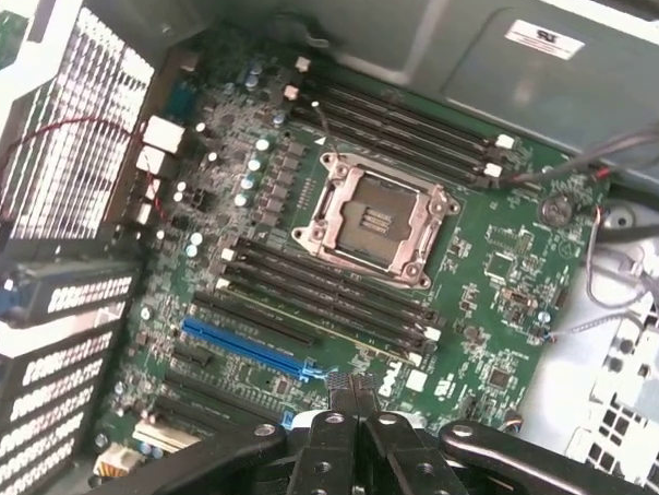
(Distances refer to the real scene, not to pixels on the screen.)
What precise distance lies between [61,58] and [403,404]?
0.28 metres

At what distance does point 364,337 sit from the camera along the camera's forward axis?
0.31m

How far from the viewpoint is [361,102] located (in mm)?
306

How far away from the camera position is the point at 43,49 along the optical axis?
0.17 meters

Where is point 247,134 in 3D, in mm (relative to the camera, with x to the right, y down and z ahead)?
(-59, -80, 309)

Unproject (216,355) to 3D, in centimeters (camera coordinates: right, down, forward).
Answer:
(-8.3, 7.9, 31.3)

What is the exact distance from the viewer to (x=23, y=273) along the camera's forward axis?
20.3 cm

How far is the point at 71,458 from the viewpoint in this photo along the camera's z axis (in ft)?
1.00

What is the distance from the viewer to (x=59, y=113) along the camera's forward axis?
205mm

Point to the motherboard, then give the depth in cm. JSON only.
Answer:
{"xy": [502, 271], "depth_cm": 30.6}

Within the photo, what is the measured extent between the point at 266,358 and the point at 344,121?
0.18m

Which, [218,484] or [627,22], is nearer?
[218,484]

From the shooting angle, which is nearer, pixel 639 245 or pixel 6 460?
pixel 6 460

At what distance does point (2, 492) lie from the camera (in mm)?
236

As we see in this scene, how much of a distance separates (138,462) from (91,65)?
10.45 inches

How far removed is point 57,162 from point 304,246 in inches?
6.21

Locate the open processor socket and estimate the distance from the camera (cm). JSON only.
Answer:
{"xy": [372, 217], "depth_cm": 30.6}

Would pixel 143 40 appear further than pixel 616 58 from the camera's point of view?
Yes

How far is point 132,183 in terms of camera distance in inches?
11.58
